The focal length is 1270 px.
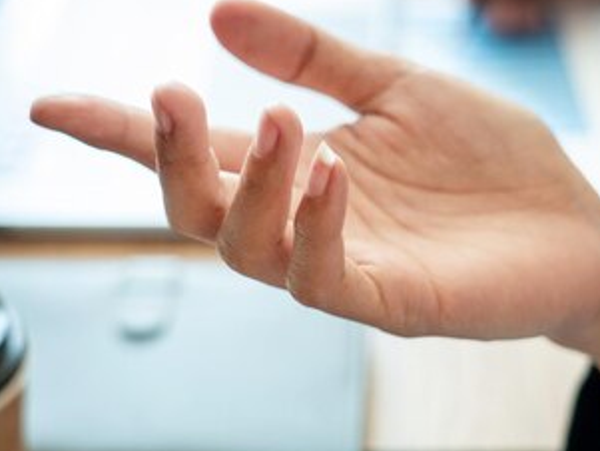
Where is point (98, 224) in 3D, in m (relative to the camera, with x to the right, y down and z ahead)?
(-0.11, 0.00, 0.72)

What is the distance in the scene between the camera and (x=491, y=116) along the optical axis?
1.54ft

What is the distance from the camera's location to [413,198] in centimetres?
46

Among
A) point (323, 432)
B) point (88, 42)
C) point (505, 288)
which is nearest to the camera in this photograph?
point (505, 288)

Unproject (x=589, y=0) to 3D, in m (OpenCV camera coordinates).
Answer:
(0.23, -0.18, 1.01)

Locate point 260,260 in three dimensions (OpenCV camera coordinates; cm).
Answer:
(-1, 1, 37)

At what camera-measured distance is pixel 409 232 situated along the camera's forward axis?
0.44m

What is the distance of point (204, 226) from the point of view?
375 mm

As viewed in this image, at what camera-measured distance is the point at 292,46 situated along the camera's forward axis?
45 cm

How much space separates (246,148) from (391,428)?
0.73 feet

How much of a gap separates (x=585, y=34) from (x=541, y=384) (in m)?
0.41

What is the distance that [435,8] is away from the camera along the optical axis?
1.00 meters

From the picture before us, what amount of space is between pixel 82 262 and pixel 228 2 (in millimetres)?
281

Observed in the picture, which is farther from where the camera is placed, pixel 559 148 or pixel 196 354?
pixel 196 354

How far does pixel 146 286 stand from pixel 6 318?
19cm

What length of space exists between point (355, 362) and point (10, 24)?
0.40 meters

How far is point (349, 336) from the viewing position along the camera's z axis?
2.05 feet

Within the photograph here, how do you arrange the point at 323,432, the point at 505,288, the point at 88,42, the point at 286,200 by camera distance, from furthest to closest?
the point at 88,42, the point at 323,432, the point at 505,288, the point at 286,200

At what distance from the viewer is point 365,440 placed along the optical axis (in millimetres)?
594

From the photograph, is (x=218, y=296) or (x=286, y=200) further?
(x=218, y=296)

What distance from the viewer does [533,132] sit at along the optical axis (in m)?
0.47

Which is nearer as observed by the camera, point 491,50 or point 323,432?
point 323,432

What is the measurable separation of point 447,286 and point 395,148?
0.08 m
